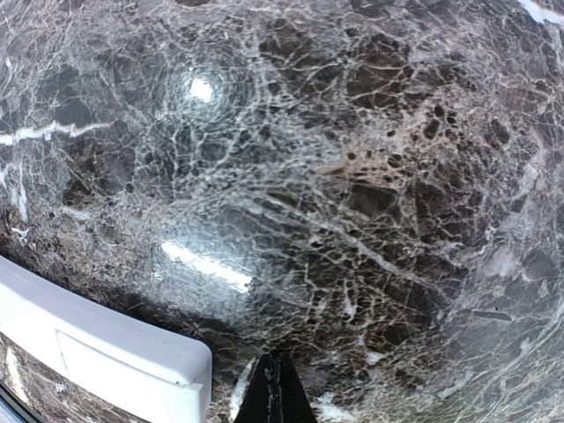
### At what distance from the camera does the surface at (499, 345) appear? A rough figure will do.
0.08 m.

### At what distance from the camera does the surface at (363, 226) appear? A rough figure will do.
0.08 m.

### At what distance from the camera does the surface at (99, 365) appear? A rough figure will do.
0.09 m.

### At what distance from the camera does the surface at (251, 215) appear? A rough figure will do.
0.09 m.

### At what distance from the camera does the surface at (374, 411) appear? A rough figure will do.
0.09 m.

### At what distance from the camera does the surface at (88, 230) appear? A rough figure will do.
0.10 m.

